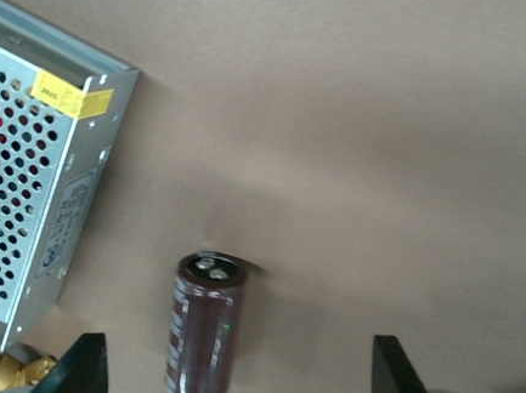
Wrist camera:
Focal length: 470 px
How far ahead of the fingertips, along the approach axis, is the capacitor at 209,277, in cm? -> About 3.2 cm, forward only.
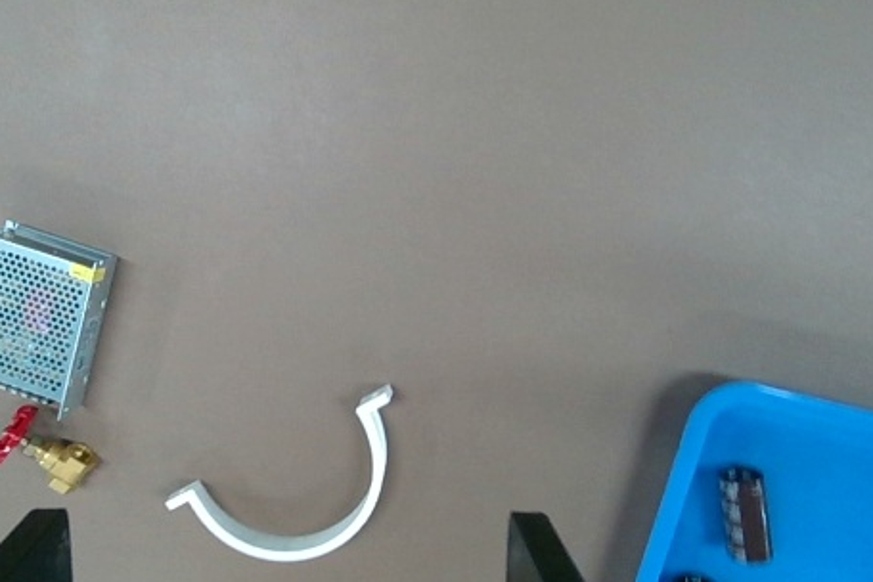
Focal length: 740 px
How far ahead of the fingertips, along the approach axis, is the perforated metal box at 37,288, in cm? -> About 39.5 cm, forward only.
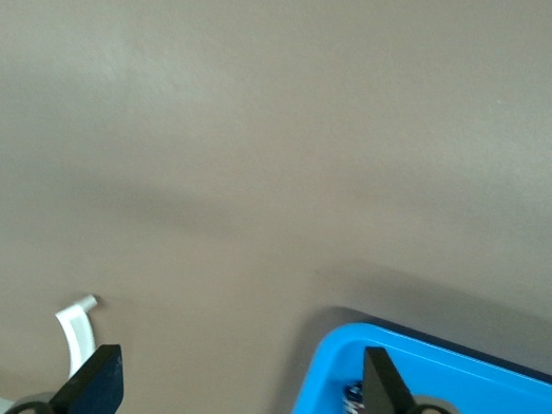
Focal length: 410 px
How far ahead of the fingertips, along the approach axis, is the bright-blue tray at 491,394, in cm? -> About 18.1 cm, forward only.
